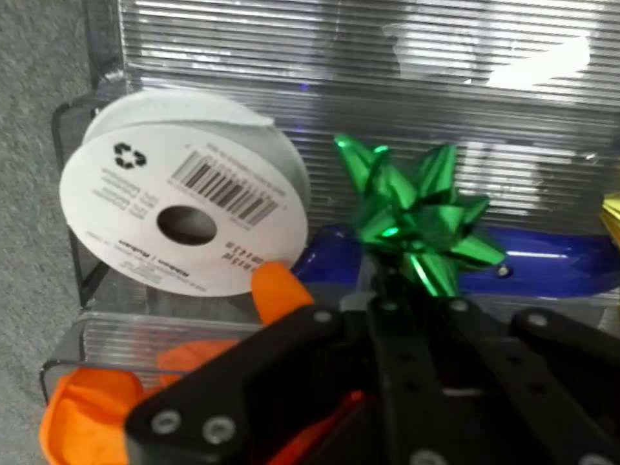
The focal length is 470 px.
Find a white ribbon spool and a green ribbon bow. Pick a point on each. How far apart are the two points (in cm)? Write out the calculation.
White ribbon spool: pixel (178, 214), depth ≈ 15.6 cm
Green ribbon bow: pixel (418, 214), depth ≈ 13.8 cm
Offset in the image plane ≈ 7.5 cm
Depth offset = 15.6 − 13.8 = 1.8 cm
Straight-line distance = √(offset in the image plane² + depth offset²) = √(7.5² + 1.8²) = 7.7 cm
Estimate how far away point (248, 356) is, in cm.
10.3
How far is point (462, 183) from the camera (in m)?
0.214
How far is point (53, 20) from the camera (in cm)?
19.4
